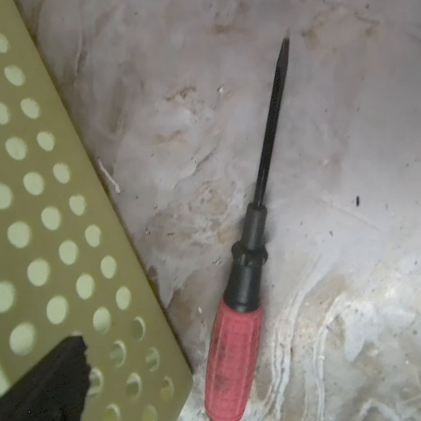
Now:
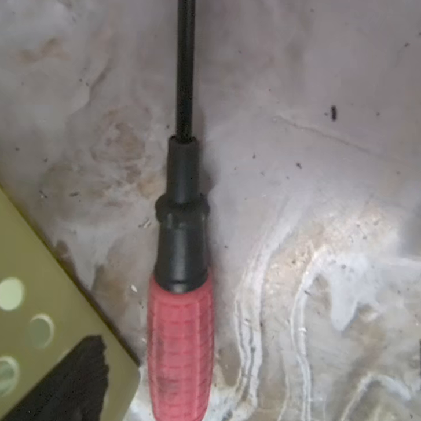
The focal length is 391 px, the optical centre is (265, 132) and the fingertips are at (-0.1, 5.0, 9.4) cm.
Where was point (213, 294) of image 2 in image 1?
[261, 319]
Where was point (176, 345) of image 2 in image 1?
[234, 351]
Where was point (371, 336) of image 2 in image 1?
[373, 368]
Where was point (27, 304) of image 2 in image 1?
[132, 307]
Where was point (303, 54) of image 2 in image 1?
[341, 161]
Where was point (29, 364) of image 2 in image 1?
[131, 351]
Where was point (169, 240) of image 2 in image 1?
[240, 273]
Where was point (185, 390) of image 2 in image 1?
[234, 388]
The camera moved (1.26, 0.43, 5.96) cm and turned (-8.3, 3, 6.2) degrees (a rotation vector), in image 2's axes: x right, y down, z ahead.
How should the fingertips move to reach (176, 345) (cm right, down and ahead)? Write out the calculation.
Match in image 1: (234, 351)
Lens distortion: small
Without the rotation = (234, 351) rotated by (8.3, -3, -6.2) degrees = (236, 285)
Shift in x = 236 - 176 = 60 px
Pixels from centre = 236 - 265 = -29 px
Depth = (focal length * move right - pixels from centre * move ahead) / shift = (391 * 1.26 - (-29) * 5.96) / 60 = (492.66 - (-172.84)) / 60 = 665.5 / 60 = 11.1 cm
Right of the camera ≈ -2.5 cm
Down from the camera ≈ 5.7 cm
From the fingertips = (right, down, depth) - fingertips = (-2.5, 5.7, 11.1) - (-0.1, 5.0, 9.4) = (-2.4, 0.7, 1.7) cm
Between the fingers? maybe
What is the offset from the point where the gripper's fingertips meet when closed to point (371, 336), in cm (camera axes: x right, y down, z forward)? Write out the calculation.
Match in image 1: (373, 368)
Lens distortion: small, but non-square pixels can throw off triangulation
Estimated depth ≈ 12.8 cm
Right of the camera ≈ 3.5 cm
Down from the camera ≈ 6.3 cm
From the fingertips = (right, down, depth) - fingertips = (3.5, 6.3, 12.8) - (-0.1, 5.0, 9.4) = (3.6, 1.3, 3.4) cm
Between the fingers? no
